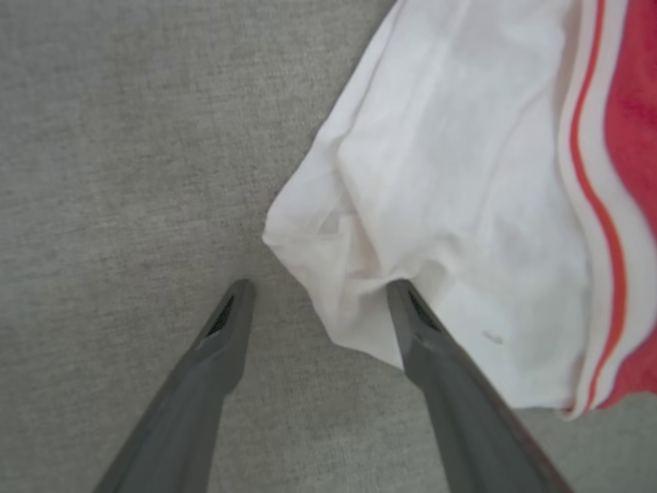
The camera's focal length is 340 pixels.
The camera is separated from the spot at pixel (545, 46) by 10.1 cm.
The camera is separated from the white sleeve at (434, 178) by 10.0 cm.
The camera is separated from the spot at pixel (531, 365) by 11.2 cm.
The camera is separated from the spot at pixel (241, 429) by 9.9 cm.
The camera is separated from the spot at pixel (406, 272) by 9.9 cm.
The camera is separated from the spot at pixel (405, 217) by 9.7 cm.
